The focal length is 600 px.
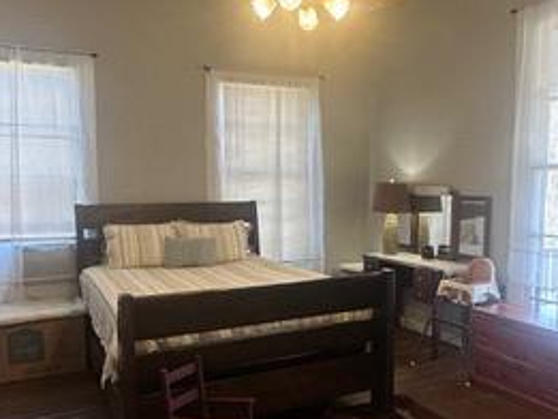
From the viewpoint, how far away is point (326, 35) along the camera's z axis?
540 cm

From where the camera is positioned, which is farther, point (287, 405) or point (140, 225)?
point (140, 225)

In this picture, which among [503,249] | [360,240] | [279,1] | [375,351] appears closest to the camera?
[279,1]

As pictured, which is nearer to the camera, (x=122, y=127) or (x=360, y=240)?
(x=122, y=127)

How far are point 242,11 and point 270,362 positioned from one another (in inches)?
125

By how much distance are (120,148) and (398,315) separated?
267cm

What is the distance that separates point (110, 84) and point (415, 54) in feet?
8.27

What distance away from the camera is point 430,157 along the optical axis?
496cm

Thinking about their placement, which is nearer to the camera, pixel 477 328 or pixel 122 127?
pixel 477 328

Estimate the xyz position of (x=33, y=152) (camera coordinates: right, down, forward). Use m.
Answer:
(-1.74, -0.40, 4.51)

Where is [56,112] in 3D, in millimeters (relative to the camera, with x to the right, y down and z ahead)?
(-1591, -697, 4556)

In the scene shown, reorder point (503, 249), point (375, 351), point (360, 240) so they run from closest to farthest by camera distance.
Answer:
point (375, 351) < point (503, 249) < point (360, 240)

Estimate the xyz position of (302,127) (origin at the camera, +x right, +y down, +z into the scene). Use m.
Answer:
(0.24, -0.72, 5.36)

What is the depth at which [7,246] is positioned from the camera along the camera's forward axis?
14.7 feet

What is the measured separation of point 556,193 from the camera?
3867 mm

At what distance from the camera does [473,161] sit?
4513 millimetres

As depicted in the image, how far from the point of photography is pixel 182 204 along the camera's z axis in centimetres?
493

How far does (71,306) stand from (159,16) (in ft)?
7.61

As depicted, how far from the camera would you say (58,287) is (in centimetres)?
463

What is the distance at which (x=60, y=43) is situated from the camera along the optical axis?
455 centimetres

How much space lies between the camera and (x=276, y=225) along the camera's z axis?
17.4 ft

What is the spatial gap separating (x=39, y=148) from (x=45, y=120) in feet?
0.68

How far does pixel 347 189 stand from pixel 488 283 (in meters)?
1.96
